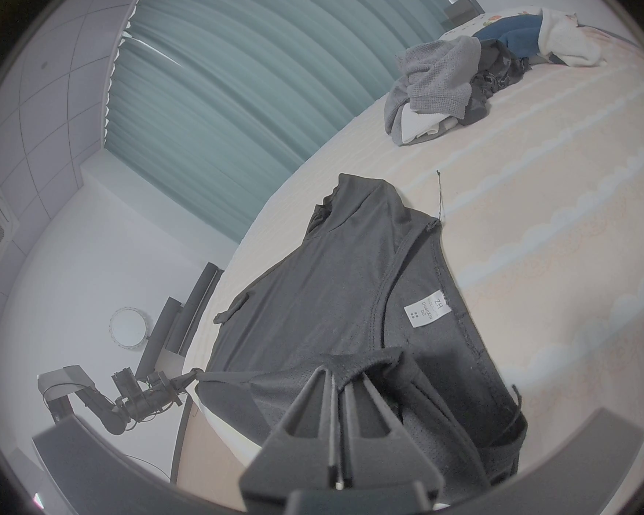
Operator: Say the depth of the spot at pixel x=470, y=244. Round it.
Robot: approx. 5 in
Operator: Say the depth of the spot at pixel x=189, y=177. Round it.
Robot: approx. 73 in
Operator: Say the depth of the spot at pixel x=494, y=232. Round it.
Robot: approx. 5 in
